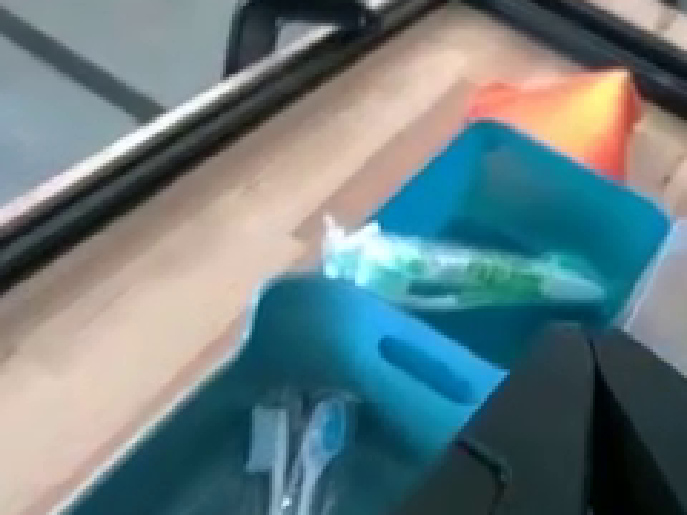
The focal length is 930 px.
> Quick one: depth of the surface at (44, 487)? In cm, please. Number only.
39.5
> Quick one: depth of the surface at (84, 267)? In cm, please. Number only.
48.2
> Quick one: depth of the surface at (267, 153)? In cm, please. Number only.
57.1
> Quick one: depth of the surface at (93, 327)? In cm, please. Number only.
45.7
